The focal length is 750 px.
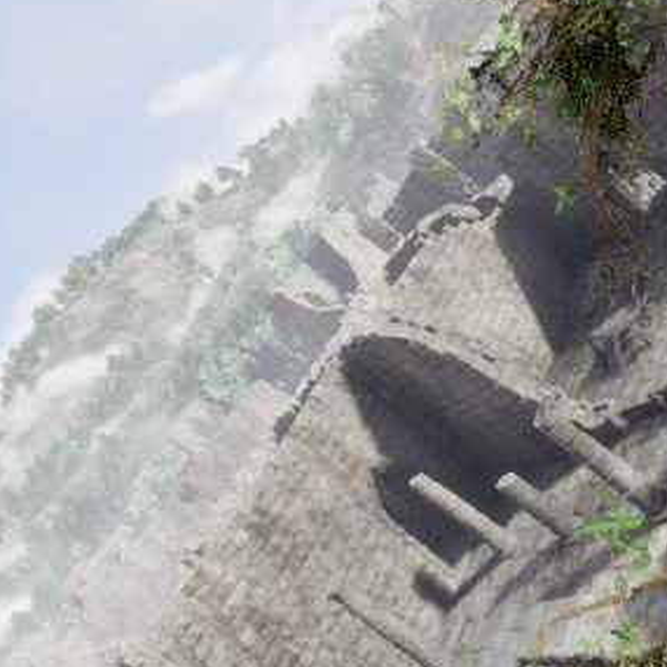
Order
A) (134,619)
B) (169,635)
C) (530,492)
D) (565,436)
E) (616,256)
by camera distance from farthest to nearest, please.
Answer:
(134,619) → (616,256) → (169,635) → (530,492) → (565,436)

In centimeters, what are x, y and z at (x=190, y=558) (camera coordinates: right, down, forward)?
(-517, 824, 3168)

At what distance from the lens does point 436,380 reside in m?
23.1

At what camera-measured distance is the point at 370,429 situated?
994 inches

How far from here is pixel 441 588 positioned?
24.3 meters

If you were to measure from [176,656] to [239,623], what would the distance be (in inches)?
70.9

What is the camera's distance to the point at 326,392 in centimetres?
2529

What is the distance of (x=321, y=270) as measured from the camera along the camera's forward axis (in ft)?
176

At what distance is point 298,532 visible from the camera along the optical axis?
77.7ft

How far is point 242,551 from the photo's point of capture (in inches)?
910

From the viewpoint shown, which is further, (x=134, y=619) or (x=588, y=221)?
(x=134, y=619)

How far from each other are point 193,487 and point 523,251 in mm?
48914

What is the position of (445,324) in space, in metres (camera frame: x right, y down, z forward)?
(4.18, -0.42, 27.22)

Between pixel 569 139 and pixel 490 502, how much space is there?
1260 centimetres

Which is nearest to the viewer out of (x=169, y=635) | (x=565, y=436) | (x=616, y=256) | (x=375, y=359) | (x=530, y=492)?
(x=565, y=436)

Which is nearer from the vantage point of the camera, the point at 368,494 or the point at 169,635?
the point at 169,635

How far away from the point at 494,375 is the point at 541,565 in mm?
4867

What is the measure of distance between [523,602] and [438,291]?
11392 millimetres

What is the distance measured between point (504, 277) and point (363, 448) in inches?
346

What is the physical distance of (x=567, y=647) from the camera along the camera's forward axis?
52.5 ft

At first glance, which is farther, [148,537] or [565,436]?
[148,537]

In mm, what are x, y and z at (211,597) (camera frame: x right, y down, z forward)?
(-3070, 6874, 22491)

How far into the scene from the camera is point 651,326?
2209 cm
